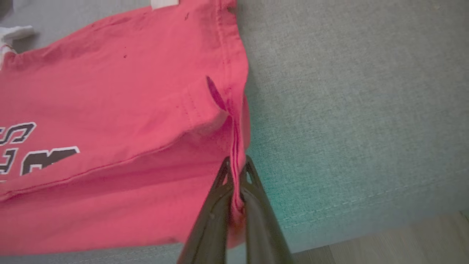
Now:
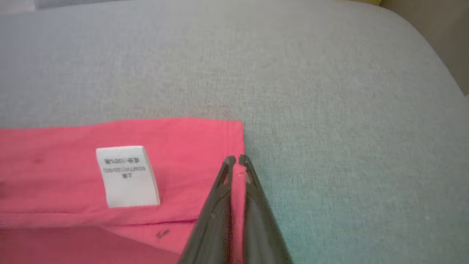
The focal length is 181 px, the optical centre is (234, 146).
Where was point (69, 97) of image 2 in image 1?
[55, 39]
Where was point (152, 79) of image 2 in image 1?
out of view
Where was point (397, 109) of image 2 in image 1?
out of view
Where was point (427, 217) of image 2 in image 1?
[418, 8]
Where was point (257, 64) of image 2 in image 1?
out of view
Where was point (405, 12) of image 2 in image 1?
out of view
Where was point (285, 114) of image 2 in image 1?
out of view
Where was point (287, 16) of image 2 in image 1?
out of view
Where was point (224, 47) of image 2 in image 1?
out of view
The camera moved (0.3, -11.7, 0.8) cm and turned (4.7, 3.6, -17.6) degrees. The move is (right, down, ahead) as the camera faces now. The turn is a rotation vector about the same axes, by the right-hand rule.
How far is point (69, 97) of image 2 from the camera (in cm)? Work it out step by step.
Same point in image 1: (55, 39)
Lens distortion: too large to triangulate
Depth by eye ≈ 19.2 cm
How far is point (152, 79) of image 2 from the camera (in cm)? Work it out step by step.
Same point in image 1: out of view, so can't triangulate
Depth by eye ≈ 20.0 cm
